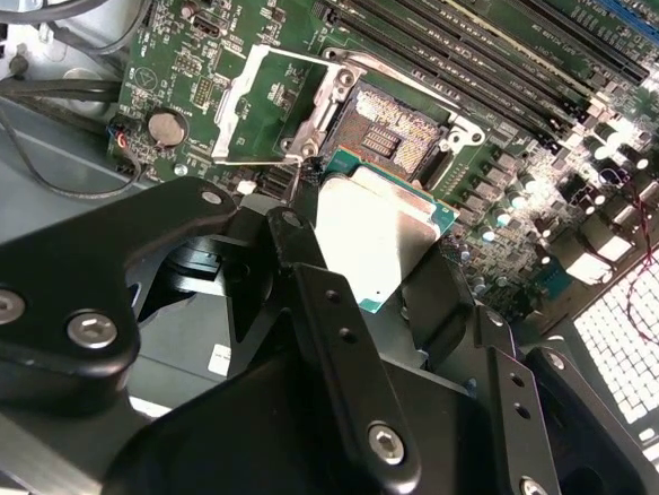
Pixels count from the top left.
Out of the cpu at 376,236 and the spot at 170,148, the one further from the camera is the spot at 170,148.
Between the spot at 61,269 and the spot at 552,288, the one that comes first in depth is the spot at 61,269.
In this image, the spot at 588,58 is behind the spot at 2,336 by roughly 16.9 cm.
